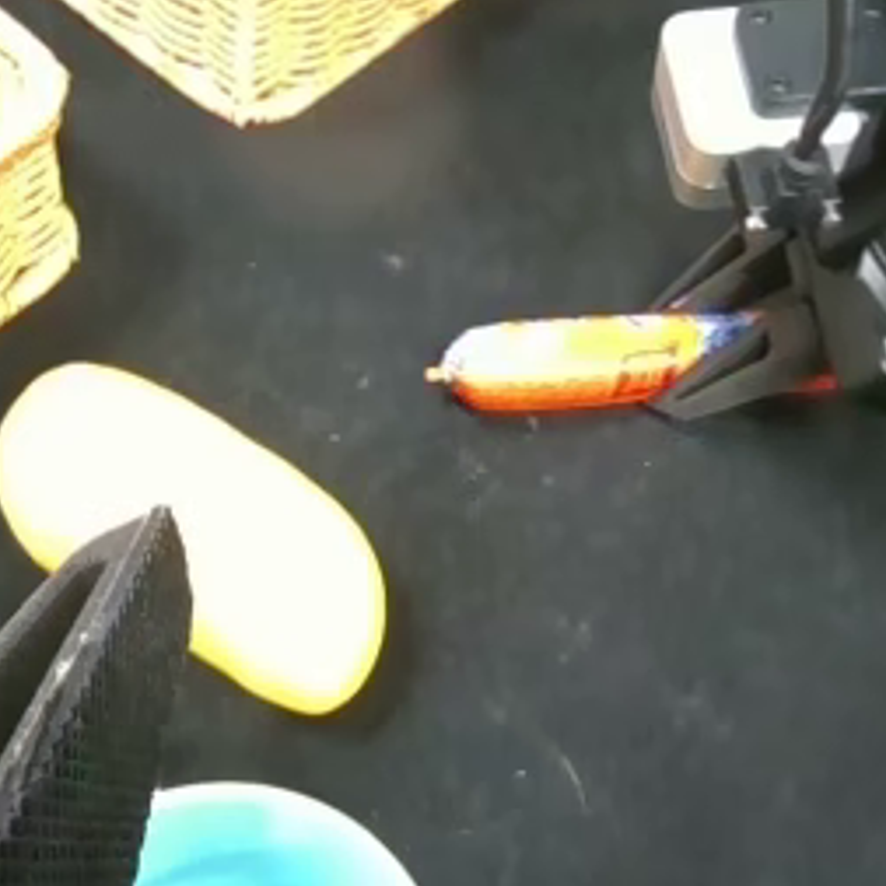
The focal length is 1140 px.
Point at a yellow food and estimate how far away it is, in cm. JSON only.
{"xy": [110, 450], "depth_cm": 29.2}
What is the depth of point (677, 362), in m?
0.37
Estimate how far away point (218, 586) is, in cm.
28.5
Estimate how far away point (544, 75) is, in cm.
45.6
